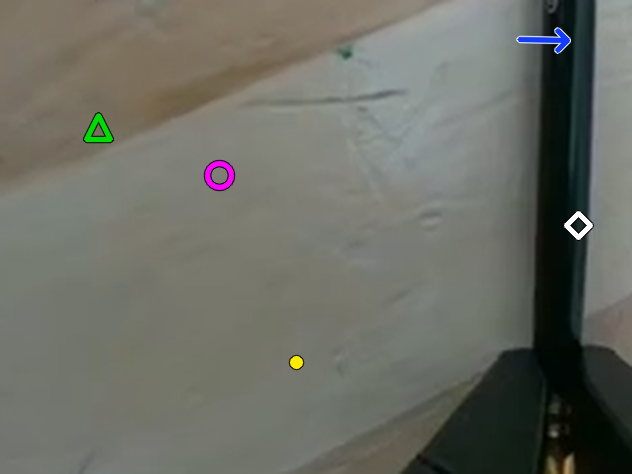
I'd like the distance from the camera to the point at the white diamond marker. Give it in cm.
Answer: Close to 10.2 cm.
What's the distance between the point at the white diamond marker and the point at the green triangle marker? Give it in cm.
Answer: I'd say 5.6 cm.
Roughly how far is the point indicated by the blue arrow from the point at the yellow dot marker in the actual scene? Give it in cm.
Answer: Around 5.0 cm.
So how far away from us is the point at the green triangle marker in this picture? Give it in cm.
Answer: Looks like 9.6 cm.
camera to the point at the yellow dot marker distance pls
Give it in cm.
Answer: Roughly 10.4 cm from the viewpoint.
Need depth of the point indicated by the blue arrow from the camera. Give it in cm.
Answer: About 9.7 cm from the camera.
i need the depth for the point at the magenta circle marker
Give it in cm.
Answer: Approximately 9.8 cm.
